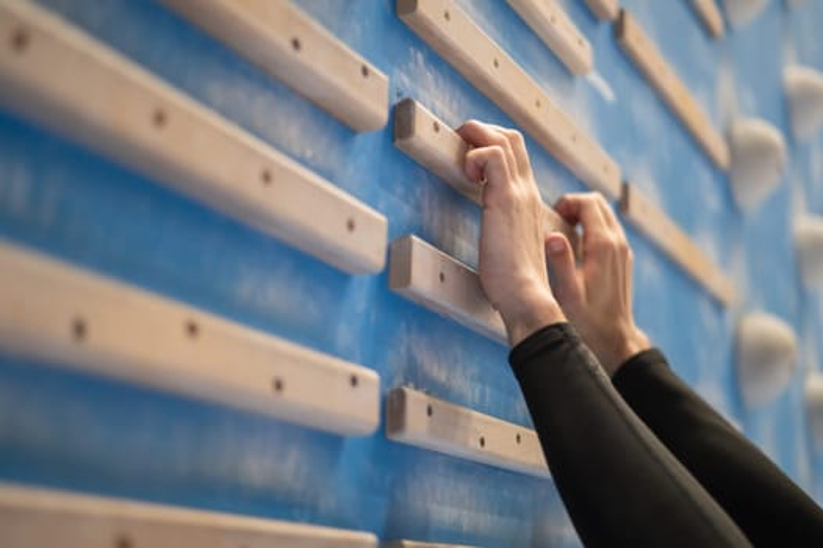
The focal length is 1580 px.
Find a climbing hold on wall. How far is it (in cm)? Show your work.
Position in the image: (764, 357)
Edges: (761, 404), (767, 313)
Size in pixels = √((767 − 761)² + (404 − 313)²) = 91 px
Real size ≈ 10.0 cm
Distance = focal length × real size / size in pixels = 1580 × 10.0 / 91 = 173.6 cm
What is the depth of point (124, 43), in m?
0.883
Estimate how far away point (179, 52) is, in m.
0.911
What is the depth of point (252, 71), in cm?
95.5
